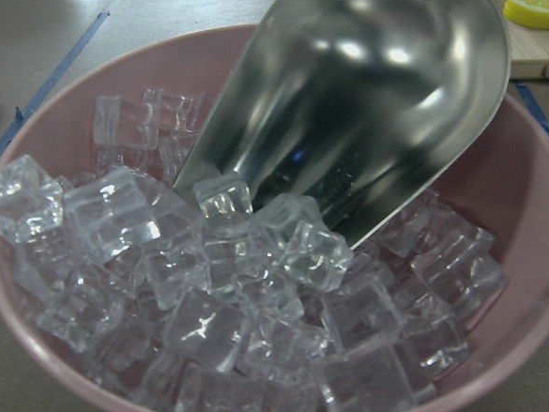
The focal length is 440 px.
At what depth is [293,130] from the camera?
7.83 inches

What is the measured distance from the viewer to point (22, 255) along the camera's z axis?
0.461ft

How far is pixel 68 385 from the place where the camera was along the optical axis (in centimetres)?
10.5

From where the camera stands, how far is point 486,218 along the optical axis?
0.632 feet

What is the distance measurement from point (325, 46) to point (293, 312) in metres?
0.117

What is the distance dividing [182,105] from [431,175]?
126 millimetres

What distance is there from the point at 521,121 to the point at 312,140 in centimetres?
8.4

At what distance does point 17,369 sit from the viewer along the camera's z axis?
20.3 cm

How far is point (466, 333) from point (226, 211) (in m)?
0.101

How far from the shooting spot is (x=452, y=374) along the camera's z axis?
141 mm

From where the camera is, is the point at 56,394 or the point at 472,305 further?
the point at 56,394

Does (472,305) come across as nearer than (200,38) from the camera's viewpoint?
Yes

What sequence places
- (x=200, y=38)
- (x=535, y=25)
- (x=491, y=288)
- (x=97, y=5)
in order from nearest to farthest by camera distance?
(x=491, y=288) → (x=200, y=38) → (x=535, y=25) → (x=97, y=5)

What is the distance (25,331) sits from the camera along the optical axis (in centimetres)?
11.5

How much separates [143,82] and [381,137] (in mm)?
118

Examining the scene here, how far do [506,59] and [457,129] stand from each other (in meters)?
0.031

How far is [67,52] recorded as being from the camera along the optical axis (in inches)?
16.31

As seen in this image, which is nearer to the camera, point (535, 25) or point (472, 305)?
point (472, 305)

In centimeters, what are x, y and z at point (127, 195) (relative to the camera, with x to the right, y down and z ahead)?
(-5.8, -0.4, 17.0)

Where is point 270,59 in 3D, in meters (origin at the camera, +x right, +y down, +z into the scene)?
(-0.002, -0.066, 0.198)

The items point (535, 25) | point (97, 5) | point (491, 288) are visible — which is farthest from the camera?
point (97, 5)

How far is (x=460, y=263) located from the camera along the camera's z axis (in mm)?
177

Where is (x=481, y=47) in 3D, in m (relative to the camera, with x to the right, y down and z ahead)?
(0.083, -0.064, 0.176)
